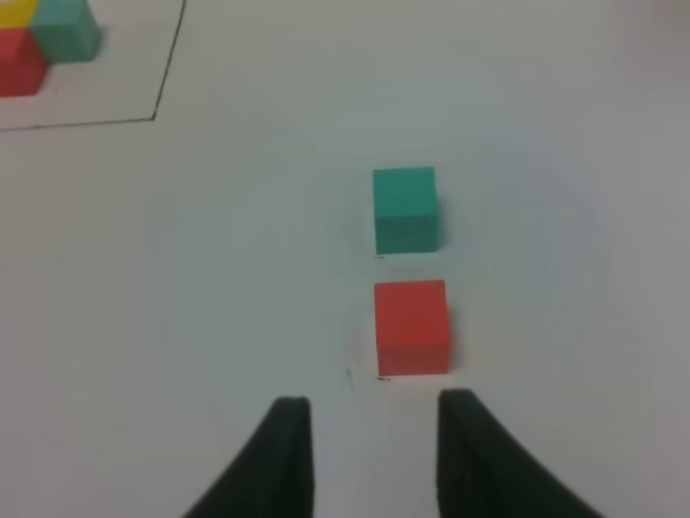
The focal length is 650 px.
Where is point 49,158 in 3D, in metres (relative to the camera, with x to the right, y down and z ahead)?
(-0.224, -0.077, 0.498)

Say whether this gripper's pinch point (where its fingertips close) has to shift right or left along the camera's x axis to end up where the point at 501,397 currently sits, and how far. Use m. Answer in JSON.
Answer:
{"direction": "right", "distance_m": 0.083}

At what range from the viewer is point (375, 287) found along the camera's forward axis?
368 mm

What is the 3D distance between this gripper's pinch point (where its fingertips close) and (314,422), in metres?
0.251

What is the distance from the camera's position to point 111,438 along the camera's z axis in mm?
364

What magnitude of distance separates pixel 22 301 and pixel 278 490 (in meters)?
0.390

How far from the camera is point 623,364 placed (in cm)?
37.4

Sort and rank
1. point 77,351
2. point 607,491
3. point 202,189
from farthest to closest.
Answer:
1. point 202,189
2. point 77,351
3. point 607,491

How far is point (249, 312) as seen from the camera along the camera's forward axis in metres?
0.408

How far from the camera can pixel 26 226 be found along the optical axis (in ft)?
1.507

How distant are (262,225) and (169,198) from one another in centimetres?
7.4

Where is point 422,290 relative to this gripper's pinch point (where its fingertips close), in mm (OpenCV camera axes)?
(39, -13, 243)

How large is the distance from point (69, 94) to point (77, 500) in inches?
13.22

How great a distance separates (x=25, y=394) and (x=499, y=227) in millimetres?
308

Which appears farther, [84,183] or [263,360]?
[84,183]

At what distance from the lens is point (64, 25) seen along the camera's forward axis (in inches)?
20.65

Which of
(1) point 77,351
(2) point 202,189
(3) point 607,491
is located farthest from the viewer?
(2) point 202,189

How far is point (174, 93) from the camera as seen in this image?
1.758 ft

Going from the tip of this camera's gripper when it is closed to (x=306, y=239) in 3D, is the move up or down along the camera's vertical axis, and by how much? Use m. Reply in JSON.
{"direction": "up", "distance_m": 0.044}

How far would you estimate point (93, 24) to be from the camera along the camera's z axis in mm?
559

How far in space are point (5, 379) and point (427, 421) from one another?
0.246m

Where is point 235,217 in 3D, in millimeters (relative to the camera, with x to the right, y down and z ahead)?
(-77, -29, 454)

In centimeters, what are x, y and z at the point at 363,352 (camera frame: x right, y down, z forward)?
(1.0, 5.4, 38.7)

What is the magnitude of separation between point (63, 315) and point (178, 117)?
185 mm

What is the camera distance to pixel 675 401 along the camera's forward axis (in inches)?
14.15
